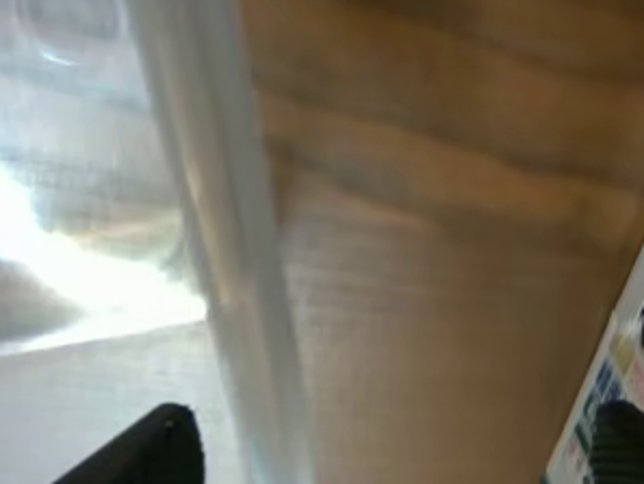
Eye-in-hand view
The z-distance from the camera to the spot at pixel [508, 172] is 17.3 centimetres.
Straight-line distance, the spot at pixel [508, 172] to the spot at pixel [14, 380]: 13.9 centimetres.
In this image, the depth of the spot at pixel [200, 220] is roughly 17.4 centimetres.
From the lens, the spot at pixel [608, 352] is about 19.5 centimetres away.
Seen from the camera, the spot at pixel [14, 380] lies at a depth of 19.3 centimetres.
The picture puts the spot at pixel [304, 187] at a depth of 17.1 centimetres.
The spot at pixel [239, 281] is at a depth of 18.3 centimetres.
